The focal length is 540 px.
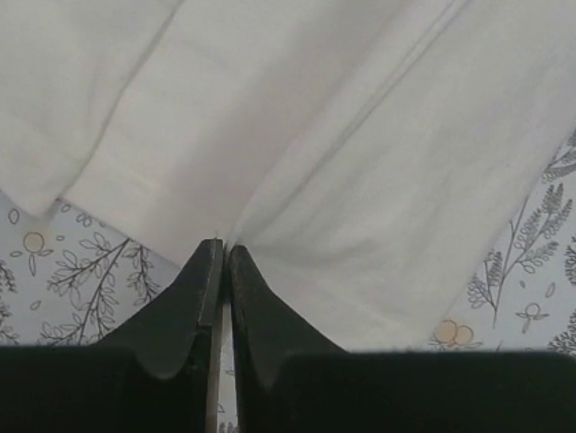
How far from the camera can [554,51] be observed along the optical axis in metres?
0.209

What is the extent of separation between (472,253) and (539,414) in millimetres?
197

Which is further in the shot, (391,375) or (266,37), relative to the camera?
(266,37)

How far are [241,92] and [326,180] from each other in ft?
0.159

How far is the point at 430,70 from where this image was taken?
7.91 inches

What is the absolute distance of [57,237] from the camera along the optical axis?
8.61 inches

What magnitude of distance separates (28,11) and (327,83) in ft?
0.392

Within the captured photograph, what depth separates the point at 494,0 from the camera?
20.1 centimetres

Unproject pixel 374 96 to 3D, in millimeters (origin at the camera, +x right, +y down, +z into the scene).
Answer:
(31, -43, 196)

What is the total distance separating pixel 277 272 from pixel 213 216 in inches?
1.44

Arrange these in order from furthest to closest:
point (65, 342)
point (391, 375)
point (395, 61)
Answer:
point (65, 342)
point (395, 61)
point (391, 375)

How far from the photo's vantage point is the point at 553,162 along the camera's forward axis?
0.743 ft

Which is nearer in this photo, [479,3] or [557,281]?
[479,3]

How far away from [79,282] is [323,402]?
211 mm

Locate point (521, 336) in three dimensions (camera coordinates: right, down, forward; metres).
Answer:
(0.097, 0.050, 0.239)

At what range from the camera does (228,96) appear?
20.7 cm

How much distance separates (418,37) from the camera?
0.198 m

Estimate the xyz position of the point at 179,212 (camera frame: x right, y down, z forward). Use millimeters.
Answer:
(-44, -2, 216)

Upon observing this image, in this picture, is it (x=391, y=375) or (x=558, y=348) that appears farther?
(x=558, y=348)

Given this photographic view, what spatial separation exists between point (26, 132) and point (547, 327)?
8.99 inches

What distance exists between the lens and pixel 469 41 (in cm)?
20.2

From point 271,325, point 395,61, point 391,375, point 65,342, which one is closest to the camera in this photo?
point 391,375

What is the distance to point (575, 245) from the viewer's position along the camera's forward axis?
233 millimetres
